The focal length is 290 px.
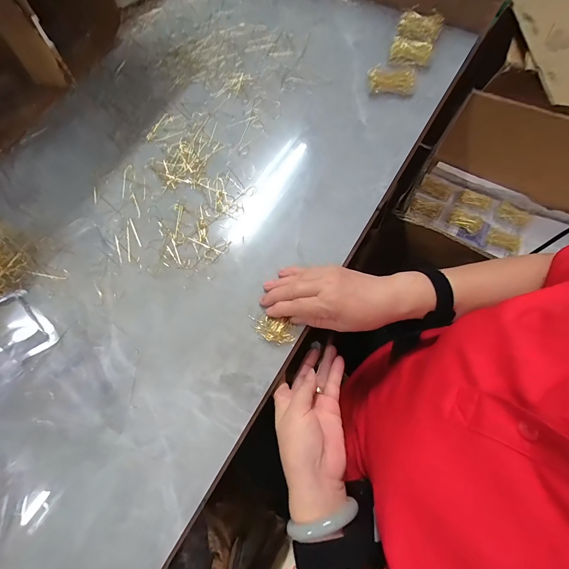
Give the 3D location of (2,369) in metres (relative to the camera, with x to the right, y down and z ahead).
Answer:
(-0.324, 0.098, 0.335)

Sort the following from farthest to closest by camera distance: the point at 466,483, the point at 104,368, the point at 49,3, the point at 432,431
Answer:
the point at 49,3, the point at 104,368, the point at 432,431, the point at 466,483

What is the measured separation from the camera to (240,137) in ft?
1.488

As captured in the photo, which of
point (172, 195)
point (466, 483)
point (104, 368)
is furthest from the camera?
point (172, 195)

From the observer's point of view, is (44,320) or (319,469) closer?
(319,469)

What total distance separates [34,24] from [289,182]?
446mm

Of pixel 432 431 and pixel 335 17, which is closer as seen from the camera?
pixel 432 431

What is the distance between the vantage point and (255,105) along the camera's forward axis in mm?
477

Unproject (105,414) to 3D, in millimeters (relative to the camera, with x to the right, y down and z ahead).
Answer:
(-203, 147, 332)

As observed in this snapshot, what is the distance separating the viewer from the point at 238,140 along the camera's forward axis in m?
0.453

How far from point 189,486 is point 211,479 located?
2.3 cm

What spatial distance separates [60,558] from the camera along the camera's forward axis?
293 mm

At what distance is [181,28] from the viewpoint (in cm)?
55.7

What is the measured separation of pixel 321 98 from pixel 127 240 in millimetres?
365

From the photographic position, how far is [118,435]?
1.057 feet

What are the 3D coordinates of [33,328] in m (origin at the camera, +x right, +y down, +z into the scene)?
(-0.309, 0.054, 0.360)

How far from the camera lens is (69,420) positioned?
0.335m

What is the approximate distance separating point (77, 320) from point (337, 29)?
2.168 feet

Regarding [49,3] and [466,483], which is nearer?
[466,483]

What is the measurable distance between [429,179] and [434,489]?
2.395ft

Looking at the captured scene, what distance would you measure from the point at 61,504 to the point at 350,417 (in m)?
0.341

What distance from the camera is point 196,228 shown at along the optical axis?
0.400 meters

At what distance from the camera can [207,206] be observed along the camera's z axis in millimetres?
411
